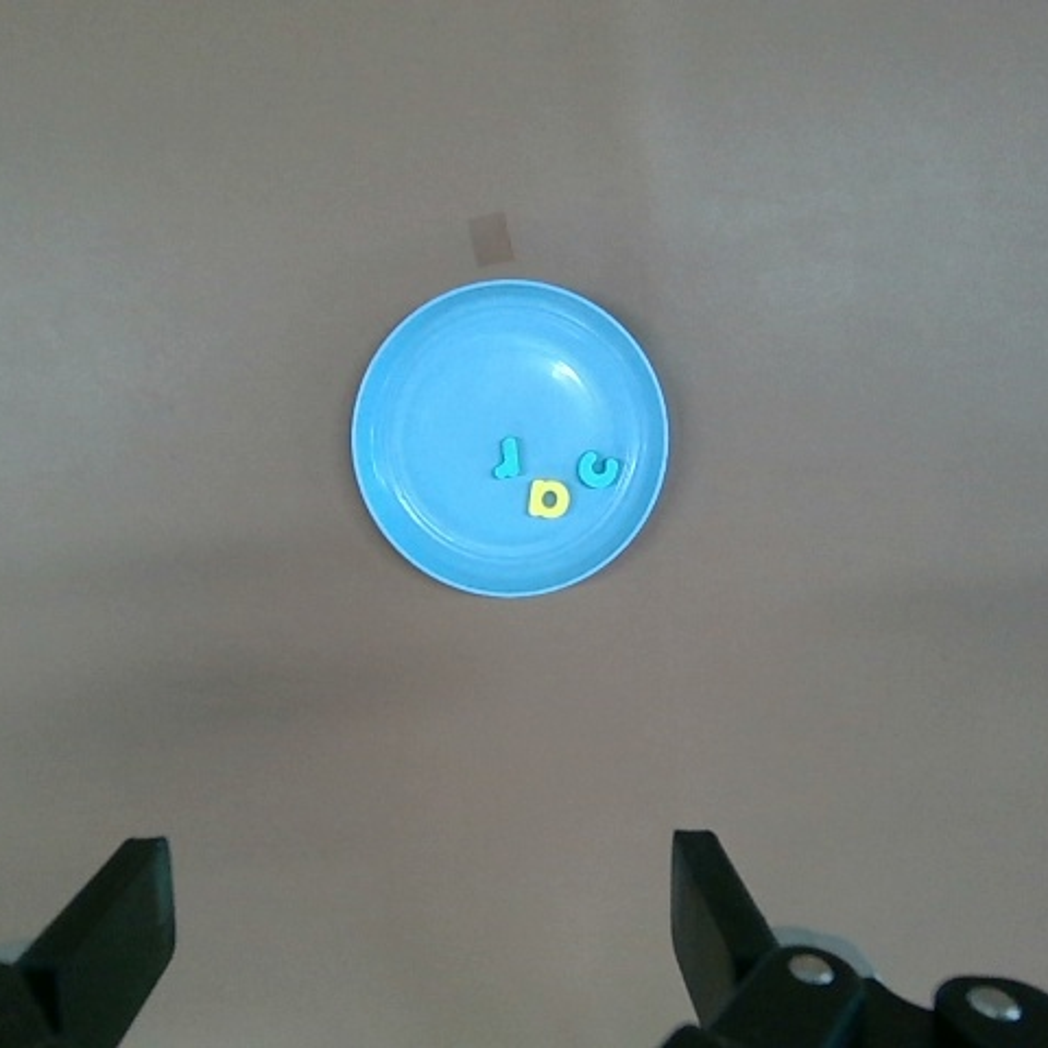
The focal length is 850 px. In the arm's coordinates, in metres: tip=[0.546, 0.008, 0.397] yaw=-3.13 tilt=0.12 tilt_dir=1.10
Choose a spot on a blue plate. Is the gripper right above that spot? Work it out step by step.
Blue plate: pixel (509, 420)
Going straight down, the gripper lands at: (497, 513)
Offset right in the image ≈ 0.010 m
Offset up in the image ≈ 0.060 m
Image right, in the arm's axes = (cos(yaw), sin(yaw)) = (cos(-3.13), sin(-3.13)) = (-1.000, -0.012)
Image up, in the arm's axes = (-sin(yaw), cos(yaw)) = (0.012, -1.000)
Move = offset right · image right + offset up · image up = 0.010 · (-1.000, -0.012) + 0.060 · (0.012, -1.000) = (-0.009, -0.060) m
Goal = tip + move = (0.546, 0.008) + (-0.009, -0.060) = (0.537, -0.052) m
Distance to move = √((-0.009)² + (-0.060)²) = 0.061 m
Lined up (within 0.02 m)? 0.061 ≥ 0.02, so no
